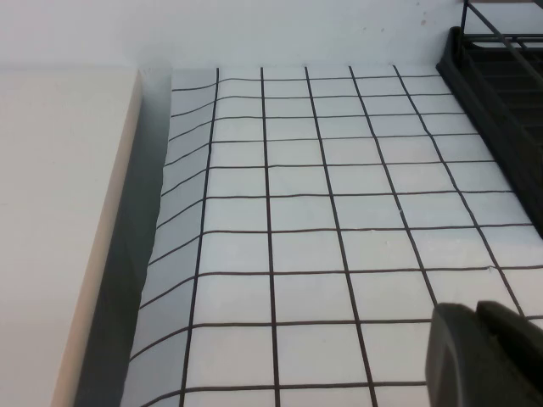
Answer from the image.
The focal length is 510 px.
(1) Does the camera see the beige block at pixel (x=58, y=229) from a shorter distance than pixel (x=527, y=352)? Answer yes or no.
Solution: no
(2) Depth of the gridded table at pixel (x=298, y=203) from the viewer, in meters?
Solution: about 0.387 meters
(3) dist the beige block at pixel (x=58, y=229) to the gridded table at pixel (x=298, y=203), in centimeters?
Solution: about 17.1 centimeters
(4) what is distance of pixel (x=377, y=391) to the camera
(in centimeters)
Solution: about 27.1 centimeters
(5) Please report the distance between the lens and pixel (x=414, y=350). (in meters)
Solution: about 0.291 meters
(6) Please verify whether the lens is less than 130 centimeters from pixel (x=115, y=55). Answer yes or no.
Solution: yes
